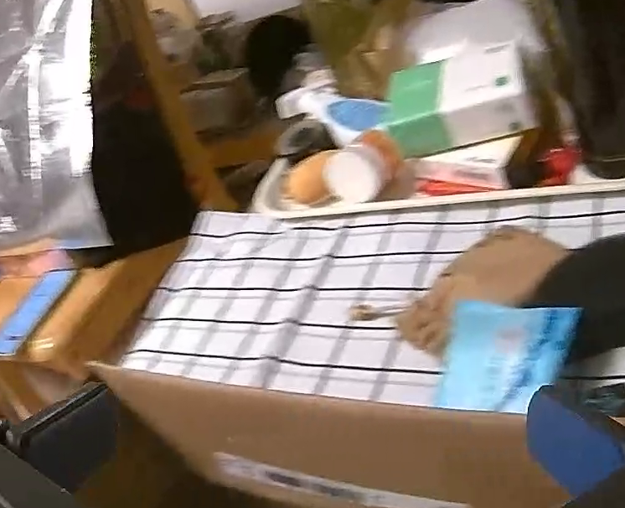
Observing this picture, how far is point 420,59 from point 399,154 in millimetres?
119

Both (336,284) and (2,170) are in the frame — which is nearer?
(336,284)

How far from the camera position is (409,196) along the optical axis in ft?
1.890

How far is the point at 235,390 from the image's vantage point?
244 mm

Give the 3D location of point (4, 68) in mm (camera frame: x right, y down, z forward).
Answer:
(-442, -262, 794)

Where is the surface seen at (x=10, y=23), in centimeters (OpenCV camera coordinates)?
(-44.3, -33.3, 79.8)

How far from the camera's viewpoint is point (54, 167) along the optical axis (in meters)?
0.736

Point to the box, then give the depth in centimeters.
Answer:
(335, 461), 23.9 centimeters

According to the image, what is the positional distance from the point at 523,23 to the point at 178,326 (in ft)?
1.459

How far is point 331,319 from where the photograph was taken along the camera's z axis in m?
0.501

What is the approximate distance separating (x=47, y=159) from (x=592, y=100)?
62.8 cm

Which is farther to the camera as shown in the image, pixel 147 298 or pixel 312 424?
pixel 147 298

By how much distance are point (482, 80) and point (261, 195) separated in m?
0.266

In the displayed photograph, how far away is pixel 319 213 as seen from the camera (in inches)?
23.65

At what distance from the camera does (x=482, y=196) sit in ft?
1.687

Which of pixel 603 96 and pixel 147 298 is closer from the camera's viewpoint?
pixel 603 96

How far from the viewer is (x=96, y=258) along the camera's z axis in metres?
0.776

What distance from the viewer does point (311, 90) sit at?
0.757m
